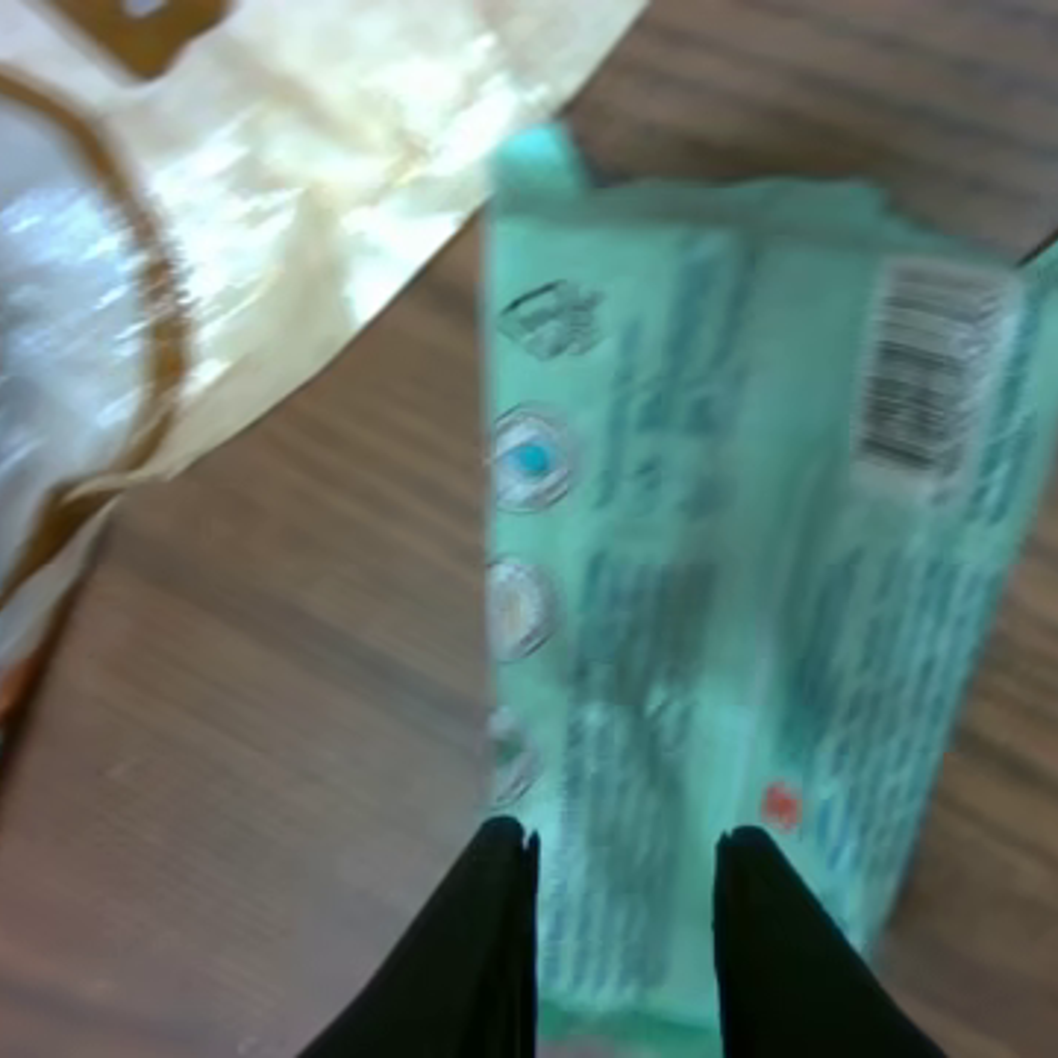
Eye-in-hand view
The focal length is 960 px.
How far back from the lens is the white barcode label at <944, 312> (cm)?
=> 11
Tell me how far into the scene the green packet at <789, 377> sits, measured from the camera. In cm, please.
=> 12
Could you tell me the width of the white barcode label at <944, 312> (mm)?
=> 16
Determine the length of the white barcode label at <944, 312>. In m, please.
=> 0.03
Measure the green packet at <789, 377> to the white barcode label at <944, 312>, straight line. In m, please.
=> 0.02
